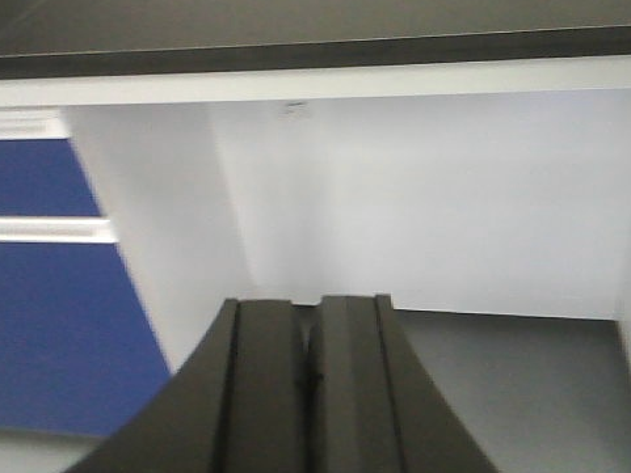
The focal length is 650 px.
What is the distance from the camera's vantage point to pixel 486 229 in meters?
1.125

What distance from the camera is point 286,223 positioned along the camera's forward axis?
1.197 m

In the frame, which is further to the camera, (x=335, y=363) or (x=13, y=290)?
(x=13, y=290)

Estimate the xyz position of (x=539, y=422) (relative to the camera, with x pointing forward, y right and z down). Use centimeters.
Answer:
(111.8, 37.1, 30.6)

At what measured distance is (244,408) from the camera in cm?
9.3

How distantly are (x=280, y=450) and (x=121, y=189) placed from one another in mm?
702

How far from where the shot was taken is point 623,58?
0.490 metres

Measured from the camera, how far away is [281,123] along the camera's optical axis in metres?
1.057

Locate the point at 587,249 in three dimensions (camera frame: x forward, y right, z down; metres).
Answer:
(1.117, 0.461, 0.021)

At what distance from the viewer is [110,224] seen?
739 mm

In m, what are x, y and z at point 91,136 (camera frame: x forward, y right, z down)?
(0.682, -0.239, -0.106)

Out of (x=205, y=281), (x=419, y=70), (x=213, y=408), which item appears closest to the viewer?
(x=213, y=408)

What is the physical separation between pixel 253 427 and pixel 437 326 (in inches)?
49.75

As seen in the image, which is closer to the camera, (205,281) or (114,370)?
(114,370)

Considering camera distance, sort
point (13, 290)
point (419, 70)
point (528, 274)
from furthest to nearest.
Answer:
point (528, 274), point (13, 290), point (419, 70)

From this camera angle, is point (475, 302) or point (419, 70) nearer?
point (419, 70)

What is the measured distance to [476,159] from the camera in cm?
102.4

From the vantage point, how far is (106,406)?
100.4 cm

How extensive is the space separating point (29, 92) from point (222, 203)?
50.8cm

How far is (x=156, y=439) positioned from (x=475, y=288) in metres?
1.198

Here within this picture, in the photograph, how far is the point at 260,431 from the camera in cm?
8.8

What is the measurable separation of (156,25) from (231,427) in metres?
0.550
